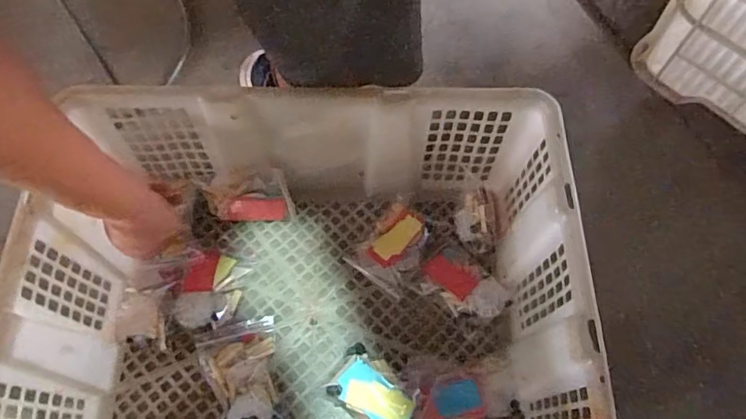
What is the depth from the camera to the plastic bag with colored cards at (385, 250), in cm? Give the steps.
Opposite edges: (418, 213), (368, 278)
Real size parallel to the image plane ≈ 9.3 cm
Apparent size = √((418 − 368)² + (278 − 213)²) = 82 px
Focal length ≈ 530 px
Depth = focal length × real size ÷ apparent size = 530 × 9.3 ÷ 82 = 60.1 cm
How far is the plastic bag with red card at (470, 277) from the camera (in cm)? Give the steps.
Opposite edges: (430, 254), (498, 316)
Real size parallel to the image plane ≈ 9.9 cm
Apparent size = √((498 − 430)² + (316 − 254)²) = 92 px
Depth = focal length × real size ÷ apparent size = 530 × 9.9 ÷ 92 = 57.0 cm
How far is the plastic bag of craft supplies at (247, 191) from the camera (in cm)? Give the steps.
Opposite edges: (205, 198), (290, 193)
Real size parallel to the image plane ≈ 9.6 cm
Apparent size = √((290 − 205)² + (198 − 193)²) = 85 px
Depth = focal length × real size ÷ apparent size = 530 × 9.6 ÷ 85 = 59.9 cm
